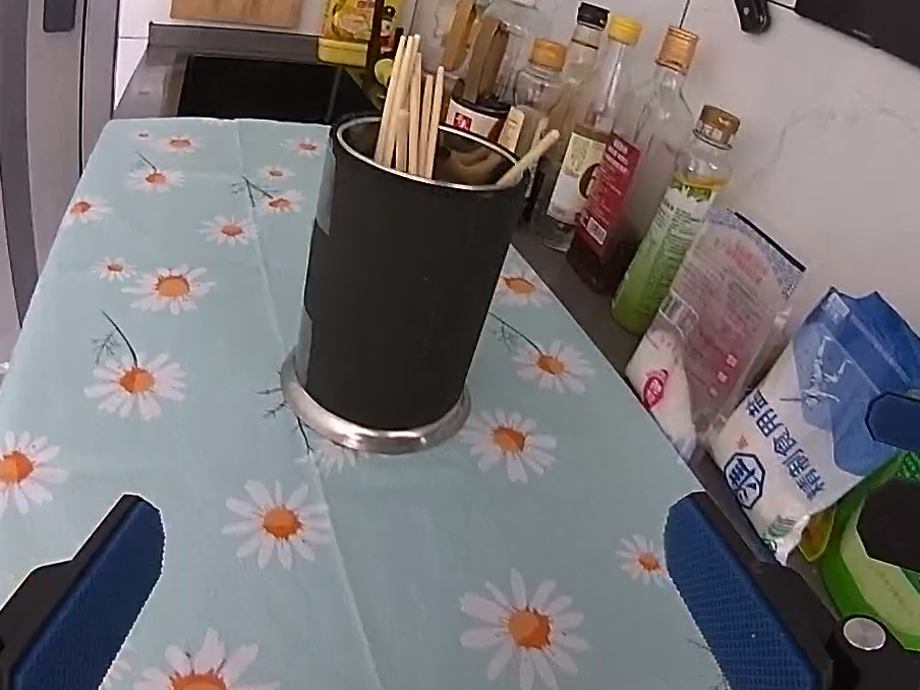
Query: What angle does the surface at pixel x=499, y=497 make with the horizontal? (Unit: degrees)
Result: 0
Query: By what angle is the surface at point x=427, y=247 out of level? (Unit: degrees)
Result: 90
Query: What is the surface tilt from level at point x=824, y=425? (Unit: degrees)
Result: 66
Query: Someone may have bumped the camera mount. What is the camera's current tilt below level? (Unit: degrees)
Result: 34
